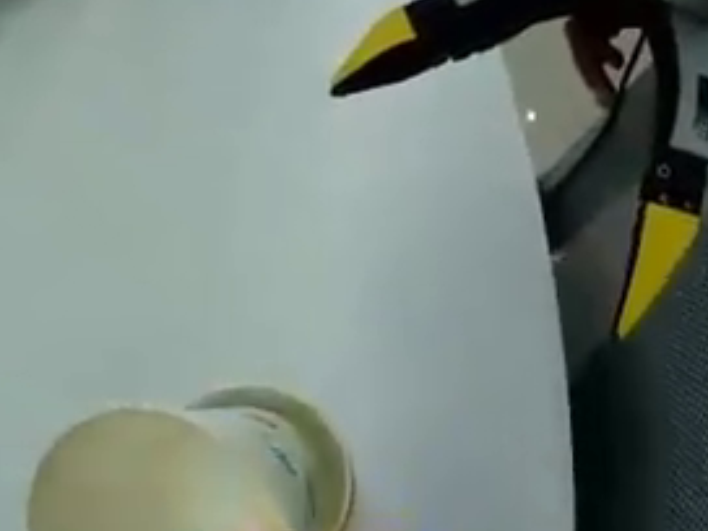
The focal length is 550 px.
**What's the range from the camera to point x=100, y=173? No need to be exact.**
386 mm

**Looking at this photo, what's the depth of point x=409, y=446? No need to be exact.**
279 mm

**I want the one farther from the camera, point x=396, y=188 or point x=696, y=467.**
Point x=396, y=188

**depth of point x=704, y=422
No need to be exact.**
244 mm

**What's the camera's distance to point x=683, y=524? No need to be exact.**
234 mm

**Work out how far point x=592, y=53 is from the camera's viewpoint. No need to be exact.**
248 mm

